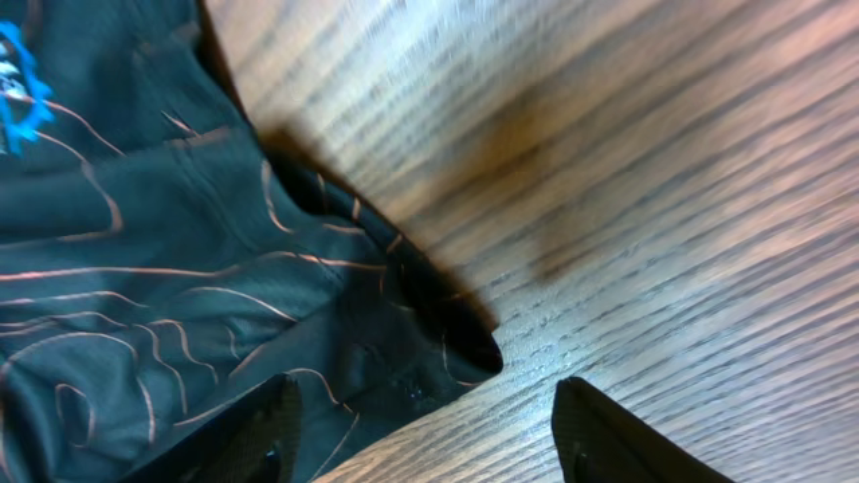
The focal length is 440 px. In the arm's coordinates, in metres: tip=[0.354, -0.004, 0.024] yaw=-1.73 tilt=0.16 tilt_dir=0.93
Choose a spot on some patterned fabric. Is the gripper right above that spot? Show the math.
Patterned fabric: at (207, 275)
Spot straight below the gripper: (434, 358)
Gap right in the picture ~ -0.066 m
Gap up in the picture ~ 0.014 m
Picture right, in the arm's axes = (cos(yaw), sin(yaw)) = (cos(-1.73), sin(-1.73)) = (-0.159, -0.987)
Picture up, in the arm's axes = (-sin(yaw), cos(yaw)) = (0.987, -0.159)
Move = gap right * picture right + gap up * picture up = -0.066 * (-0.159, -0.987) + 0.014 * (0.987, -0.159) = (0.024, 0.063) m
New position = tip + move = (0.354, -0.004) + (0.024, 0.063) = (0.378, 0.059) m
Distance to move = sqrt(0.024**2 + 0.063**2) = 0.067 m
Lined up (within 0.02 m)? 0.067 >= 0.02, so no
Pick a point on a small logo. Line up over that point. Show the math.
Small logo: at (31, 89)
Spot straight below the gripper: (434, 358)
Gap right in the picture ~ -0.113 m
Gap up in the picture ~ 0.064 m
Picture right, in the arm's axes = (cos(yaw), sin(yaw)) = (cos(-1.73), sin(-1.73)) = (-0.159, -0.987)
Picture up, in the arm's axes = (-sin(yaw), cos(yaw)) = (0.987, -0.159)
Move = gap right * picture right + gap up * picture up = -0.113 * (-0.159, -0.987) + 0.064 * (0.987, -0.159) = (0.081, 0.101) m
New position = tip + move = (0.354, -0.004) + (0.081, 0.101) = (0.435, 0.097) m
Distance to move = sqrt(0.081**2 + 0.101**2) = 0.129 m
Lined up to begin with (within 0.02 m)? 0.129 >= 0.02, so no
